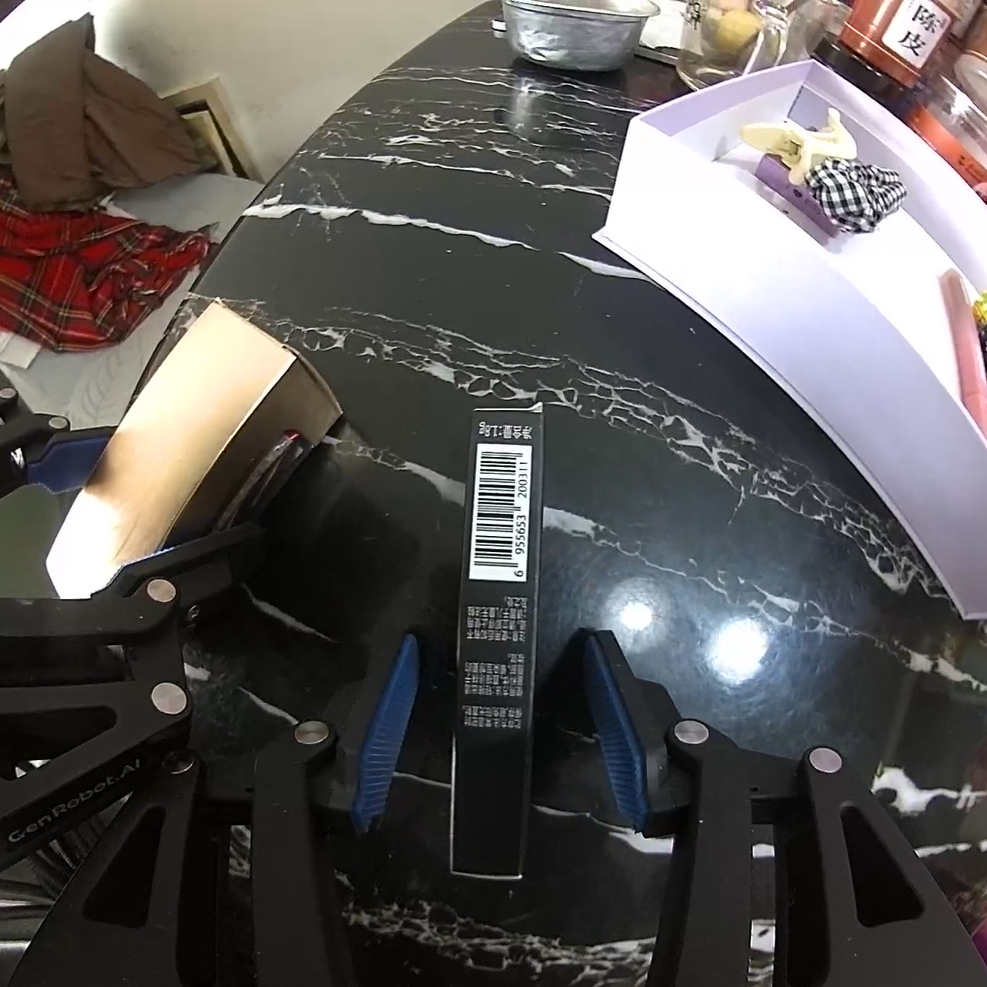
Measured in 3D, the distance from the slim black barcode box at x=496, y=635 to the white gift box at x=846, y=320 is 13 cm.
